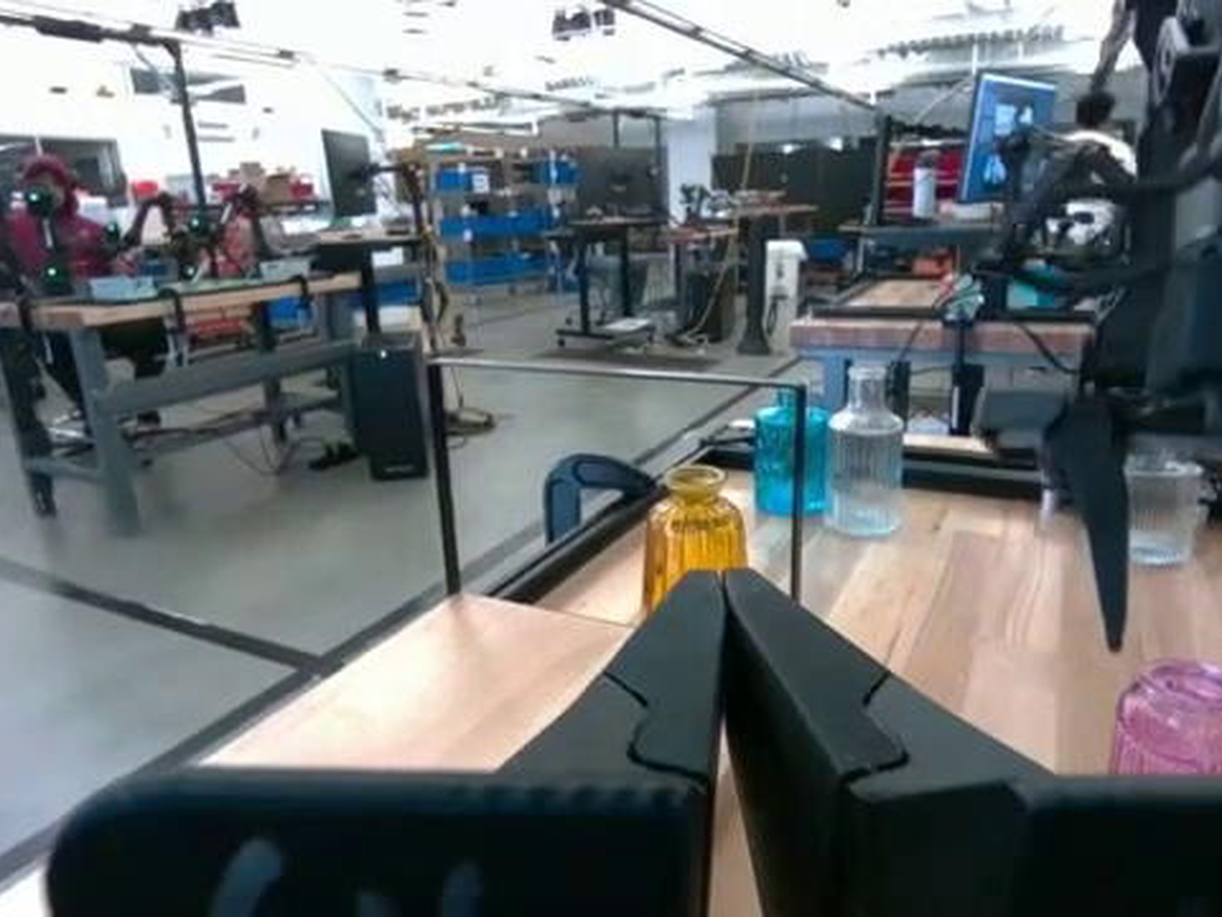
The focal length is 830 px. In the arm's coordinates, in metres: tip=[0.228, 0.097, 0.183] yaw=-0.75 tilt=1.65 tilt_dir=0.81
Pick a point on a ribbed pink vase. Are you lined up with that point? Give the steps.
Ribbed pink vase: pixel (1187, 722)
Where the gripper would land if lowered vertically: below the picture
Error right in the picture: about 0.175 m
Error up in the picture: about 0.156 m
Picture right, in the arm's axes = (cos(yaw), sin(yaw)) = (cos(-0.75), sin(-0.75)) = (0.732, -0.682)
Picture up, in the arm's axes = (-sin(yaw), cos(yaw)) = (0.682, 0.732)
Move = error right * picture right + error up * picture up = 0.175 * (0.732, -0.682) + 0.156 * (0.682, 0.732) = (0.234, -0.005) m
New position = tip + move = (0.228, 0.097) + (0.234, -0.005) = (0.462, 0.092) m
Length of the move = sqrt(0.234^2 + (-0.005)^2) = 0.234 m
Lined up (within 0.02 m)? 0.234 >= 0.02, so no
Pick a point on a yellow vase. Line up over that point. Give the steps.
Yellow vase: pixel (693, 523)
Where the gripper would land if lowered vertically: below the picture
Error right in the picture: about 0.007 m
Error up in the picture: about 0.328 m
Picture right, in the arm's axes = (cos(yaw), sin(yaw)) = (cos(-0.75), sin(-0.75)) = (0.732, -0.682)
Picture up, in the arm's axes = (-sin(yaw), cos(yaw)) = (0.682, 0.732)
Move = error right * picture right + error up * picture up = 0.007 * (0.732, -0.682) + 0.328 * (0.682, 0.732) = (0.229, 0.235) m
New position = tip + move = (0.228, 0.097) + (0.229, 0.235) = (0.457, 0.332) m
Length of the move = sqrt(0.229^2 + 0.235^2) = 0.328 m
Lined up already (within 0.02 m)? 0.328 >= 0.02, so no
